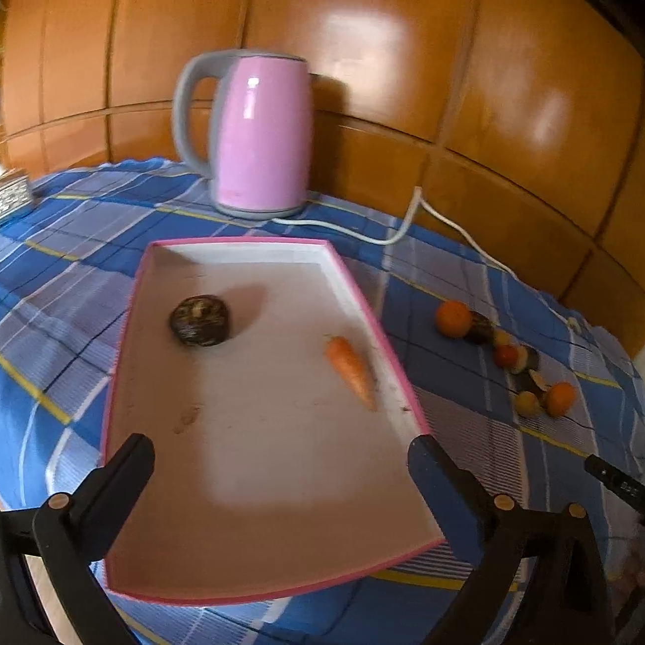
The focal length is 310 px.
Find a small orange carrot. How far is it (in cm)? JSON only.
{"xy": [350, 369], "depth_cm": 21.4}
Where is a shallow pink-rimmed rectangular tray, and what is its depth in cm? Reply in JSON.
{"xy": [382, 344], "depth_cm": 21.7}
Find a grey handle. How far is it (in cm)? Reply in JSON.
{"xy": [181, 113], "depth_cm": 28.0}
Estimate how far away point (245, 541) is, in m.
0.14
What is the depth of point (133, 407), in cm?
18.3
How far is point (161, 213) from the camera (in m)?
0.39
